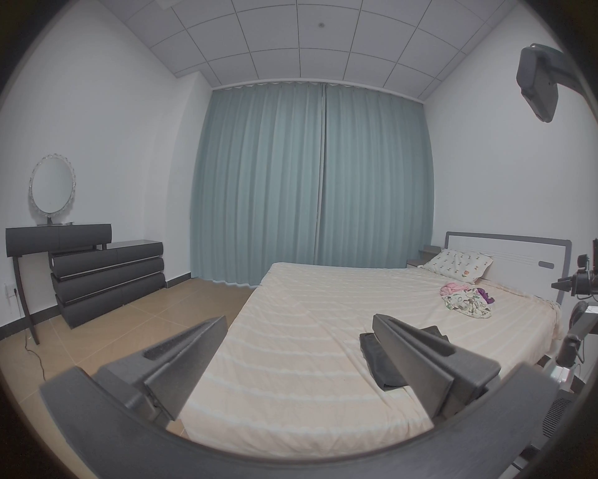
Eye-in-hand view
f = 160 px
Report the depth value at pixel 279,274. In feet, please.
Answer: 4.0 ft.
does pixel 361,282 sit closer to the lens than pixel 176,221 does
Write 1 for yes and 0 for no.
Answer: 1
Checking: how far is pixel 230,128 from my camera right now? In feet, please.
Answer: 6.0 ft.
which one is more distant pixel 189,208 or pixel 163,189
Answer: Pixel 189,208.
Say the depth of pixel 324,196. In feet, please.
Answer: 6.1 ft.
